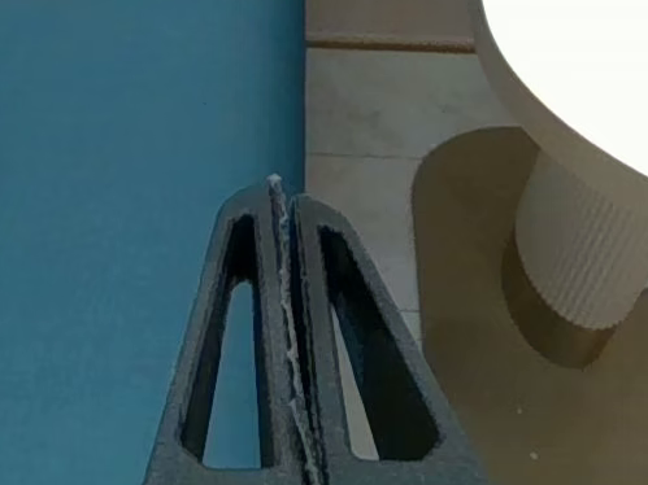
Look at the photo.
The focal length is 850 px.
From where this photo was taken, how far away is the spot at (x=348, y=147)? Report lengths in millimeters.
1531 millimeters.

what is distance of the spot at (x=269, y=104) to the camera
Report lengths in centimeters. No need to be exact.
87 centimeters.

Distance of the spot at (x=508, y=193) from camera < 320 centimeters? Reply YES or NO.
YES.

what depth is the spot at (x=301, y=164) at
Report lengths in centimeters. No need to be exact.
86 centimeters.

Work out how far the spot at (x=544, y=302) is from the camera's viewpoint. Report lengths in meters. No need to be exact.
1.18 meters.

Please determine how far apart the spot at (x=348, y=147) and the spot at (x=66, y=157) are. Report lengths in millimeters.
797 millimeters.

